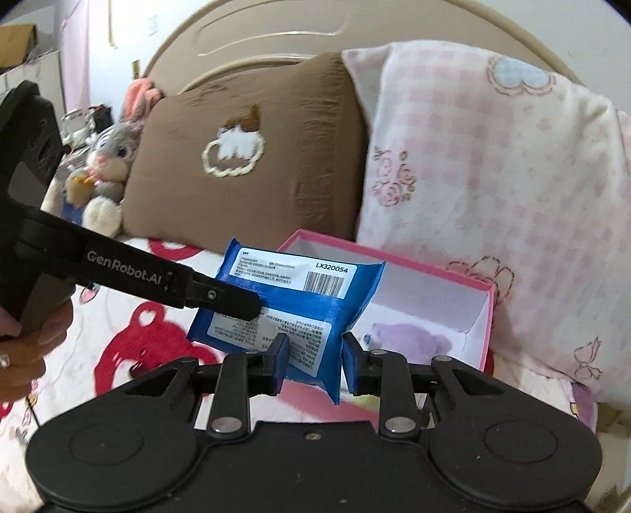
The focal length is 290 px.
Q1. Is the box @ (487, 316) more distant from the camera than 500 mm?
A1. no

Q2. Is the spot at pixel (293, 227) nearer to the camera than the spot at pixel (431, 118), or the other way round?
A2. the spot at pixel (431, 118)

Q3. Give me the depth of the spot at pixel (174, 215). (in mm)
A3. 544 mm

